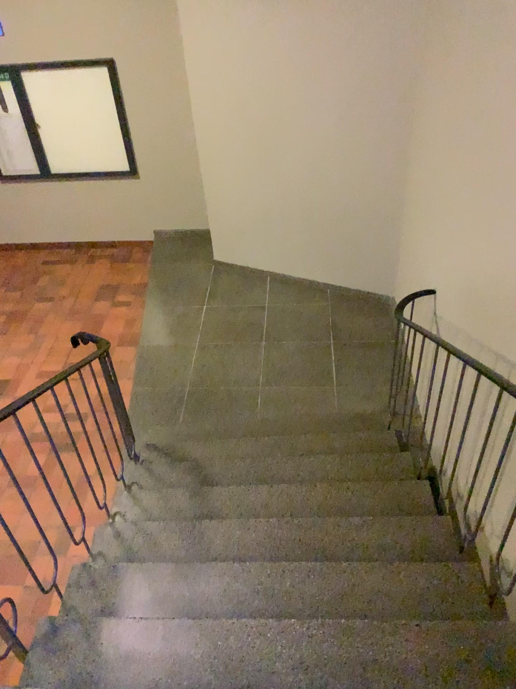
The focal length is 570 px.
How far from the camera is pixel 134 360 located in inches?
190

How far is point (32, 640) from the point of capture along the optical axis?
1936 mm

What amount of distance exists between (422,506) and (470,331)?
88 centimetres

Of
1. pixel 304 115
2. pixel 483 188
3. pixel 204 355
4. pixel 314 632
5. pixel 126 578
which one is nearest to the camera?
pixel 314 632

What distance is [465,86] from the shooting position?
2.74 meters

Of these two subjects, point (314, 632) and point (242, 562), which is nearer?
point (314, 632)

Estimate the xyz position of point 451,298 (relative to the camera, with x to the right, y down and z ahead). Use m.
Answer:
(1.06, -0.21, 3.10)

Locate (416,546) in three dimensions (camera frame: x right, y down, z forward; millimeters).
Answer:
(675, 883, 2414)

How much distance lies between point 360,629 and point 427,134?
2.84 m

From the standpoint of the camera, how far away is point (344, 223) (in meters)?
4.92

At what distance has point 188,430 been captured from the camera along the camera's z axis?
12.9ft

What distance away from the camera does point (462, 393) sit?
2771mm

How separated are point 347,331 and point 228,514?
2.54m

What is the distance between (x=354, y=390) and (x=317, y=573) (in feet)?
7.20

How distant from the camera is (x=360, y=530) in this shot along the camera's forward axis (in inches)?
101

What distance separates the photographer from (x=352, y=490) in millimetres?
2973

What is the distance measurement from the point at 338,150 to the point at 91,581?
359cm

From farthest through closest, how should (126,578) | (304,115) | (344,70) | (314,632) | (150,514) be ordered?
(304,115)
(344,70)
(150,514)
(126,578)
(314,632)

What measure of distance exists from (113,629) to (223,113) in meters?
4.07

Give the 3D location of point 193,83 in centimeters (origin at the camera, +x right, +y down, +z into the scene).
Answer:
(-53, -213, 479)

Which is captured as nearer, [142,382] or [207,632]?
[207,632]

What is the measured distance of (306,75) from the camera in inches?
169

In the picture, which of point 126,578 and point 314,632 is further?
point 126,578
